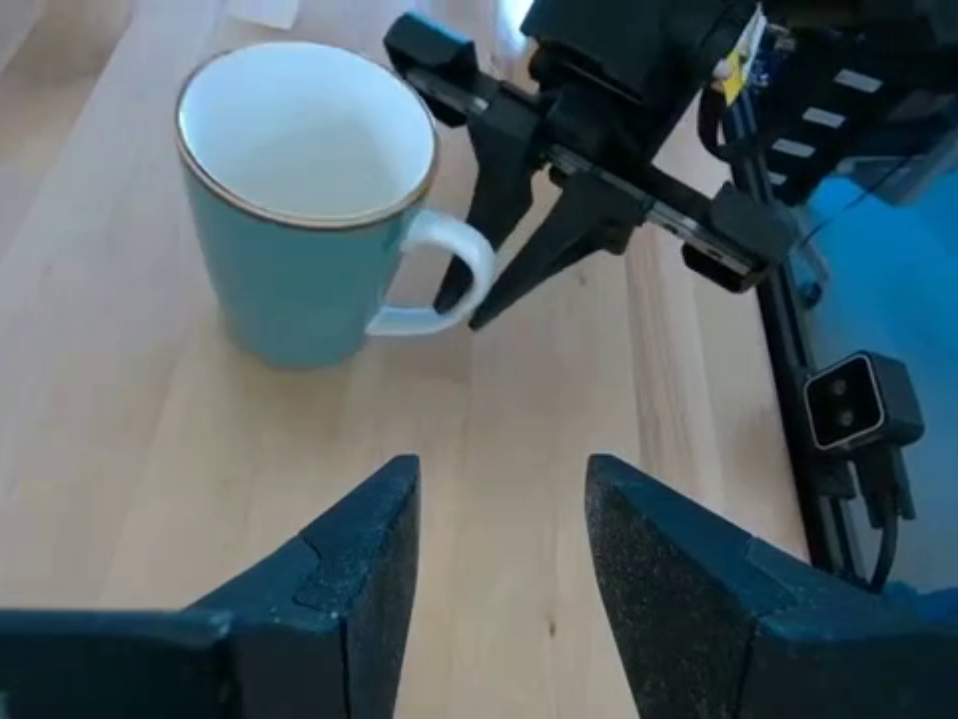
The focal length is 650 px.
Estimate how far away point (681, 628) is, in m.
0.07
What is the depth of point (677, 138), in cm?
48.6
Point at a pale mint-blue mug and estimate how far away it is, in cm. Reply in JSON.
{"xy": [308, 146], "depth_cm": 22.9}
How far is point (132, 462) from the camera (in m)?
0.28
